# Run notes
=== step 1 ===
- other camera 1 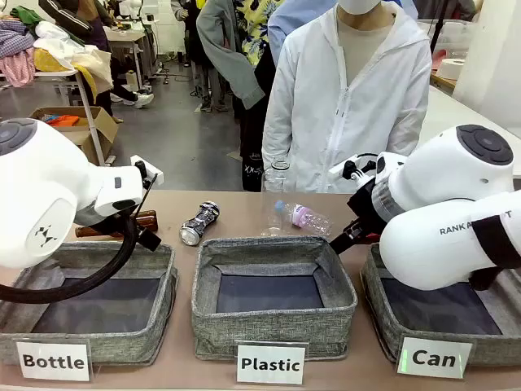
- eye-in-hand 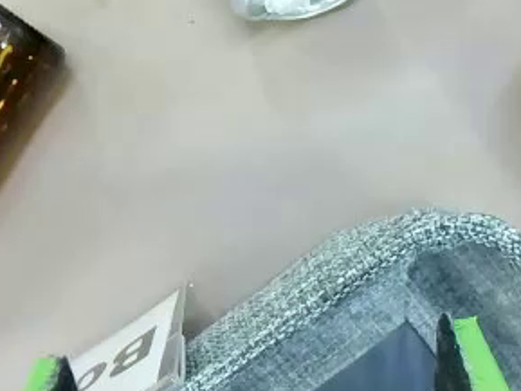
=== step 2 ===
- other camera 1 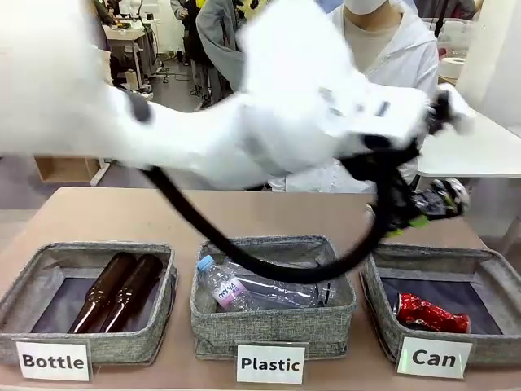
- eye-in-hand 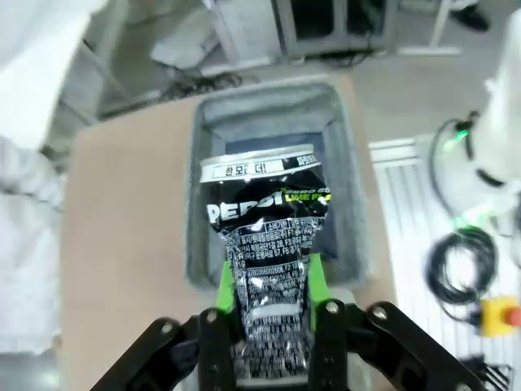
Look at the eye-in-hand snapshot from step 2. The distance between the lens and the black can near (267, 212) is 123 mm.
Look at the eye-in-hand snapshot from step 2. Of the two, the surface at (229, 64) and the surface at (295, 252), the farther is the surface at (229, 64).
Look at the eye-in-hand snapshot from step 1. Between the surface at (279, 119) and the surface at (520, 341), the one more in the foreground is the surface at (520, 341).
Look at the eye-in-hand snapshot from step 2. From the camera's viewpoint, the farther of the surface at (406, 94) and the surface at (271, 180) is the surface at (406, 94).
